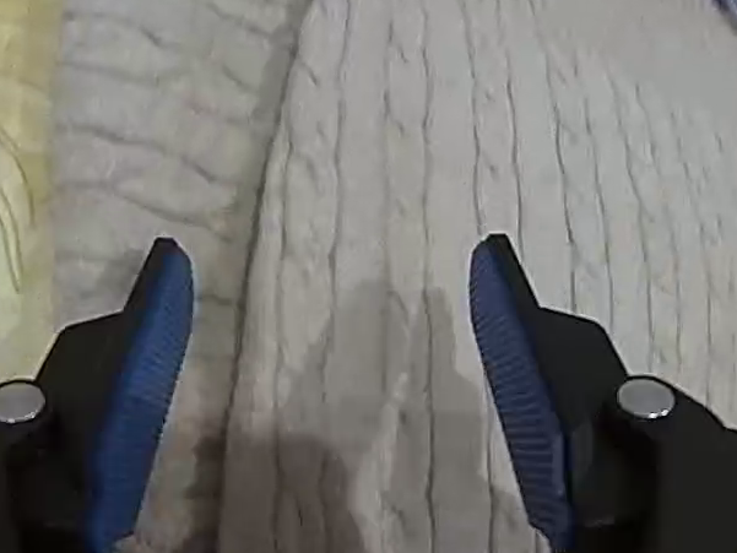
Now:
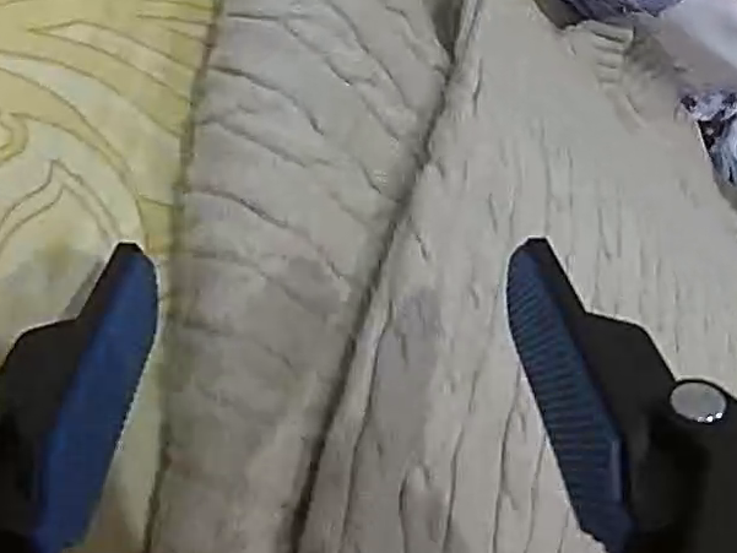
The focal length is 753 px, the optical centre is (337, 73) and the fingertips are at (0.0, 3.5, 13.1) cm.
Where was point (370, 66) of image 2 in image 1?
out of view
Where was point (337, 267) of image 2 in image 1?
[211, 173]
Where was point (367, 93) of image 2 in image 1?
[214, 0]
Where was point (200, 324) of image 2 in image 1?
[65, 254]
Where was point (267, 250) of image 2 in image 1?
[121, 171]
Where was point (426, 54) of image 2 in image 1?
out of view
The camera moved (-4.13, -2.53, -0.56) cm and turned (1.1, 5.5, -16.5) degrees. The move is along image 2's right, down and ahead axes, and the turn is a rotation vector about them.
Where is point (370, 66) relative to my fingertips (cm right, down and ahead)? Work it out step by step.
Same point in image 1: out of view, so can't triangulate
Depth ≈ 17.0 cm
Right of the camera = (x - centre x) * depth / focal length = (370 - 337) * 17.0 / 753 = 0.7 cm
Down from the camera = (y - centre y) * depth / focal length = (66 - 73) * 17.0 / 753 = -0.2 cm
Offset = (right, down, depth) - fingertips = (0.7, -0.2, 17.0) - (0.0, 3.5, 13.1) = (0.7, -3.7, 3.9) cm
Between the fingers? no
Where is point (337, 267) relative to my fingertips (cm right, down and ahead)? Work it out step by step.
Same point in image 1: (211, 173)
Lens distortion: small
Without the rotation = (211, 173) rotated by (-1.1, -5.5, 16.5) degrees = (110, 139)
Shift in x = 110 - 337 = -227 px
Pixels from centre = 110 - 337 = -227 px
Depth = (focal length * move right - pixels from centre * move ahead) / shift = (753 * (-4.13) - (-227) * (-0.56)) / (-227) = (-3109.89 - 127.12) / (-227) = -3237.01 / (-227) = 14.3 cm
Right of the camera = (x - centre x) * depth / focal length = (337 - 337) * 14.3 / 753 = 0.0 cm
Down from the camera = (y - centre y) * depth / focal length = (267 - 73) * 14.3 / 753 = 3.7 cm
Offset = (right, down, depth) - fingertips = (0.0, 3.7, 14.3) - (0.0, 3.5, 13.1) = (0.0, 0.2, 1.2) cm
Between the fingers? maybe
